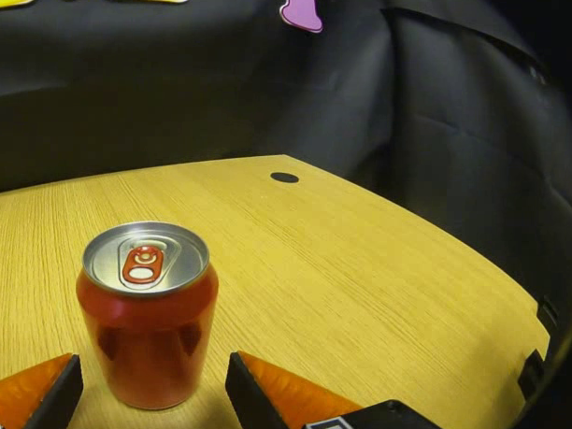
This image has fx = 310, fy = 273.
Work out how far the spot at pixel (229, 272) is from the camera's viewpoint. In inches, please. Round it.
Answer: Approximately 10 inches
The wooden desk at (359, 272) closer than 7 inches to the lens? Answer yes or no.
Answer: No
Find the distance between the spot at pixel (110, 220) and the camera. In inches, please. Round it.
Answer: Approximately 12 inches
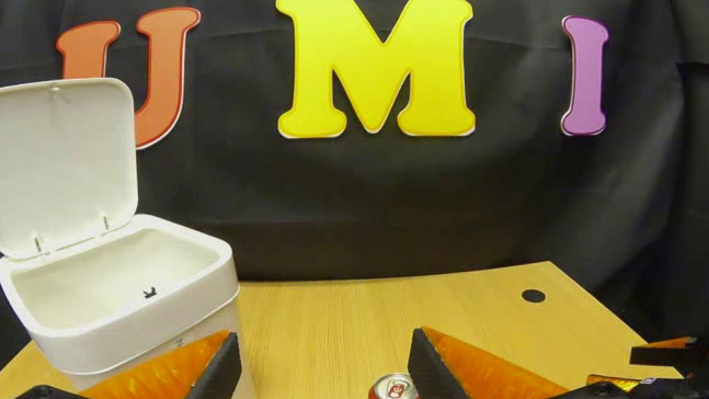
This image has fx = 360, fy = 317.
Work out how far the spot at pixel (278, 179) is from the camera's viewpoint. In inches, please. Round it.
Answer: Approximately 23 inches
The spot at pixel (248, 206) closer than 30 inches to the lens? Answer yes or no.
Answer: Yes
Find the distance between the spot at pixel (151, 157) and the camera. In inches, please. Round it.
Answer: Approximately 21 inches
